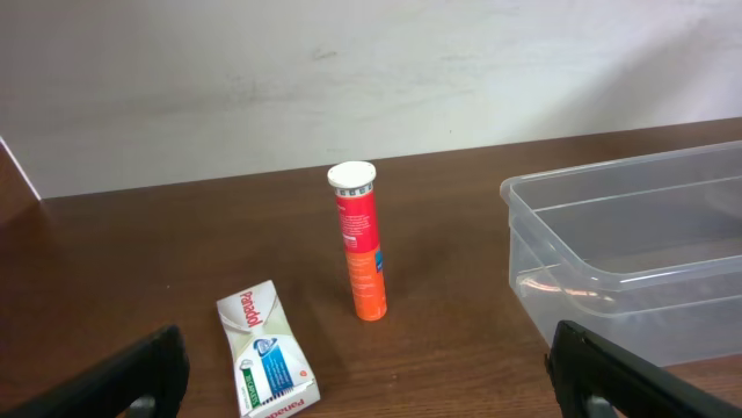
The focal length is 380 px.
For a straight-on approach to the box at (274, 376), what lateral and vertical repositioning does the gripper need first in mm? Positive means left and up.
+65, -137
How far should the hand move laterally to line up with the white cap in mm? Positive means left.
+14
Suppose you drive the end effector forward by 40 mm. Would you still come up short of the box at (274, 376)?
Yes.
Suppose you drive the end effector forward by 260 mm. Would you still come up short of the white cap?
No.
